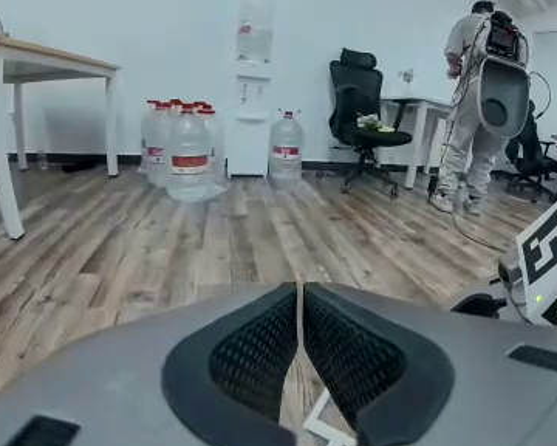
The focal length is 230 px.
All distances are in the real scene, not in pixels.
The point at column 485, row 236 and the point at column 304, row 31 are 1.93 meters apart.
The estimated depth of the point at column 206, row 30 from the camera is 1.34 meters.
Between the point at column 355, row 56 and the point at column 485, row 236, the object deeper in the scene is the point at column 355, row 56.
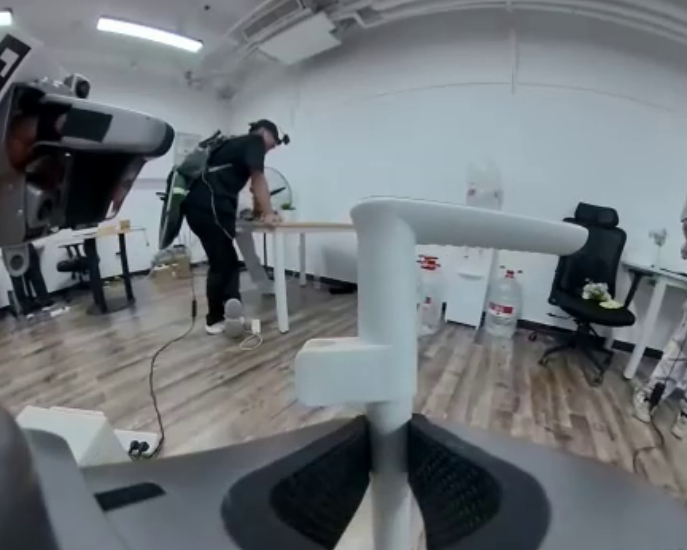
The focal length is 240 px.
The point at column 299, row 290 and the point at column 598, row 291 are 2.71 meters apart.
The estimated depth of the point at column 439, row 191 from the camera is 1.96 meters.
Between the point at column 299, row 290 and the point at column 598, row 291, the object deeper in the scene is the point at column 299, row 290.
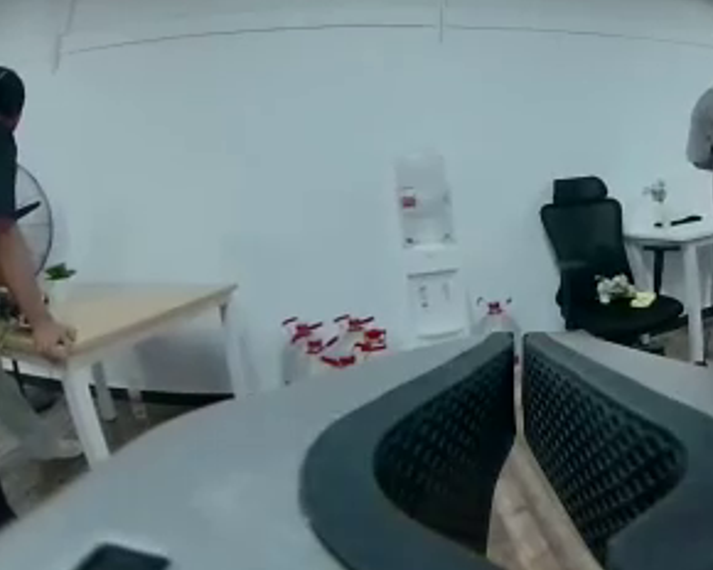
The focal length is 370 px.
The point at column 311, row 251 and the point at column 711, row 335 are 2.45 meters apart.
The estimated depth of the point at column 534, row 168 from the camera is 1.85 meters.
